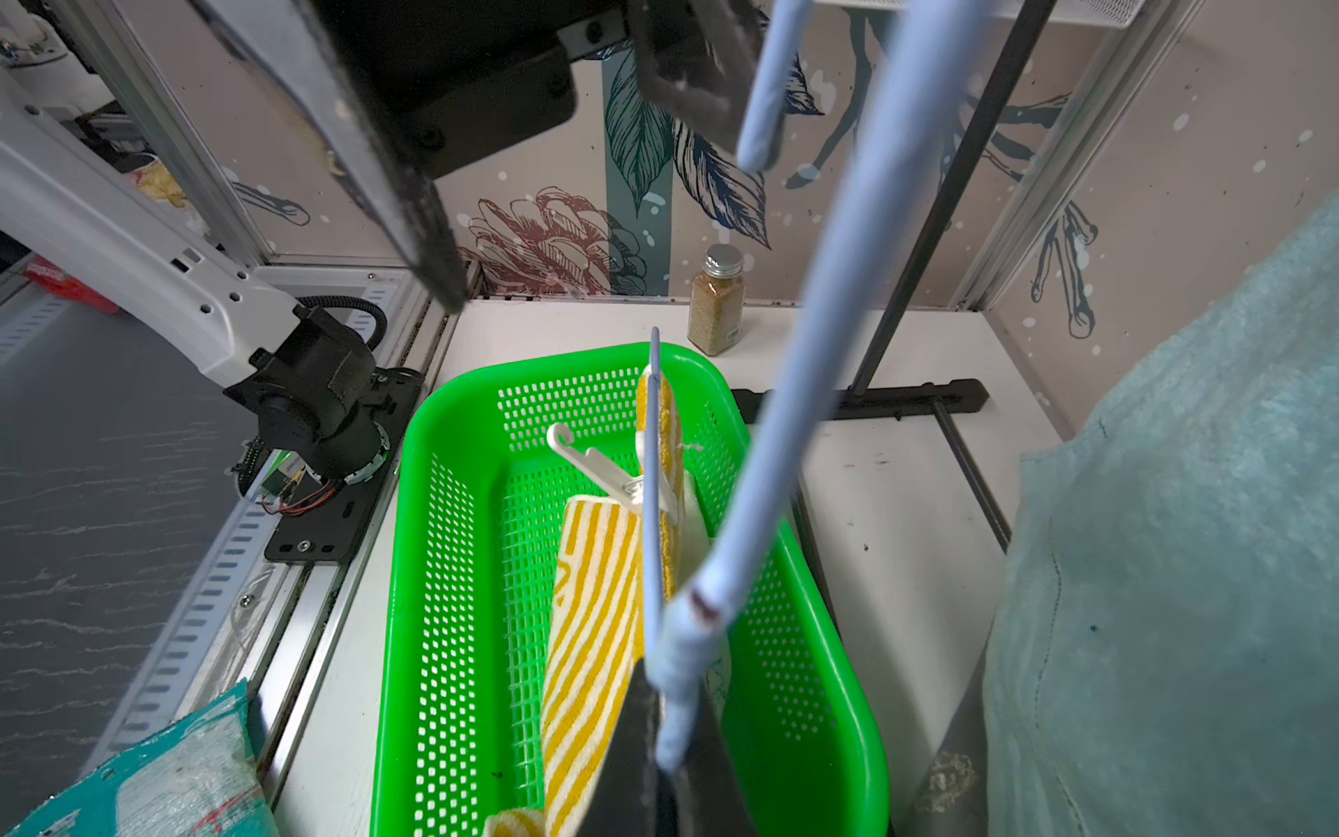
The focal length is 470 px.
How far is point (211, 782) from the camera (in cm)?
28.9
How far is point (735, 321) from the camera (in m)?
0.558
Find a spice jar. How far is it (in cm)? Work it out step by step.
Pixel: (718, 286)
Edge pixels: (690, 296), (743, 303)
Size in the image = √((743 − 690)² + (303 − 296)²) = 53 px
Real size ≈ 6.0 cm
Distance = focal length × real size / size in the image = 470 × 6.0 / 53 = 53.2 cm
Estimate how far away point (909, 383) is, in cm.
56.6
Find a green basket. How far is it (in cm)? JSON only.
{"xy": [485, 483], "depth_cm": 44.5}
